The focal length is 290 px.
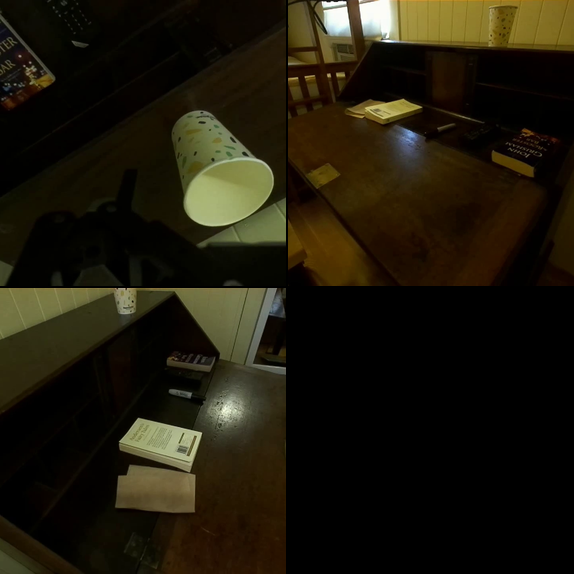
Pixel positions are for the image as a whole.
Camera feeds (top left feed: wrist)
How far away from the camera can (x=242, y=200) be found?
0.971ft

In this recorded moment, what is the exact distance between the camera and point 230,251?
92 mm

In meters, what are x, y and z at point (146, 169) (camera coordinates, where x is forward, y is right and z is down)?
(0.377, 0.005, 0.034)

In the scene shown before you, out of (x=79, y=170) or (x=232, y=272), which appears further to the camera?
(x=79, y=170)

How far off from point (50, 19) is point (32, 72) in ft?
0.299

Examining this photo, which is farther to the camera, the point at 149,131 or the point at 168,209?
the point at 168,209

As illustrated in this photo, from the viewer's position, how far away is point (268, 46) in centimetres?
30.6

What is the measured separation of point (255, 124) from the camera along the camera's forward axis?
1.194ft

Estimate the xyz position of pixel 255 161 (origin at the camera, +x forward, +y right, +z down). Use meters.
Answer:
(0.247, 0.098, 0.016)

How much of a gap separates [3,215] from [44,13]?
31.9 cm

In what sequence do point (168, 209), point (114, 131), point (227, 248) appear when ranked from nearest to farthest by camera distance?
point (227, 248) < point (114, 131) < point (168, 209)

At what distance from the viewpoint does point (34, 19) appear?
494mm

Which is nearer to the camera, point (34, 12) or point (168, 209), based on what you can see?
point (168, 209)

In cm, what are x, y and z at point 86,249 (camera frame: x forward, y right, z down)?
(11.5, -2.2, 4.2)

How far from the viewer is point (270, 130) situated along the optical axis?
0.373 metres

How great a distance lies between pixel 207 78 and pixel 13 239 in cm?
33.5

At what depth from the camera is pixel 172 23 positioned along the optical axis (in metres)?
0.513

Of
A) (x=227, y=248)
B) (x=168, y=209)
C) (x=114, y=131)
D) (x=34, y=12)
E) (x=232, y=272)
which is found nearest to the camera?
(x=232, y=272)

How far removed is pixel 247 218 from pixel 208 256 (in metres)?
0.442

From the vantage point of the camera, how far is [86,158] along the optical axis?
353mm

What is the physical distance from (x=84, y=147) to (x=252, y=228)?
0.306 metres

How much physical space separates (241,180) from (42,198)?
0.802 feet

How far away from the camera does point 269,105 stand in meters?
0.351
